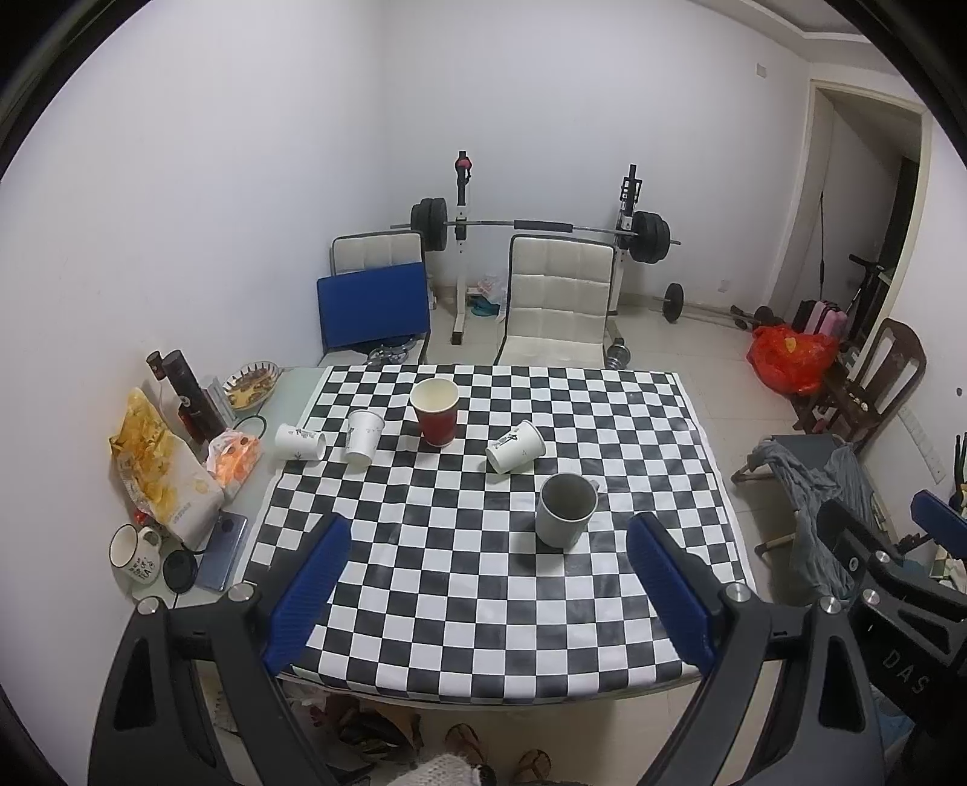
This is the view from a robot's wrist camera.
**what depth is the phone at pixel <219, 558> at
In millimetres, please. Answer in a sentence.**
Measured from the camera, the phone at pixel <219, 558> is 493 millimetres away.

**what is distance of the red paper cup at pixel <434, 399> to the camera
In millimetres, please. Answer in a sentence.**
From where the picture was taken, the red paper cup at pixel <434, 399> is about 632 millimetres away.

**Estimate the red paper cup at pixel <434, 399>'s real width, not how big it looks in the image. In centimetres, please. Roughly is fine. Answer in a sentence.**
To grasp the red paper cup at pixel <434, 399>, the gripper must open about 7 centimetres.

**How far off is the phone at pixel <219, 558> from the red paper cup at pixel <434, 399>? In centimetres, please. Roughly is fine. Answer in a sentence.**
From the red paper cup at pixel <434, 399> to the phone at pixel <219, 558> it is 49 centimetres.

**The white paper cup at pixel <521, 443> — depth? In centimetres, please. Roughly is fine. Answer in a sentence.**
The distance between the lens and the white paper cup at pixel <521, 443> is 63 centimetres.

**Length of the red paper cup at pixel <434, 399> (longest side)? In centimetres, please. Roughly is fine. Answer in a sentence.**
The length of the red paper cup at pixel <434, 399> is about 12 centimetres.

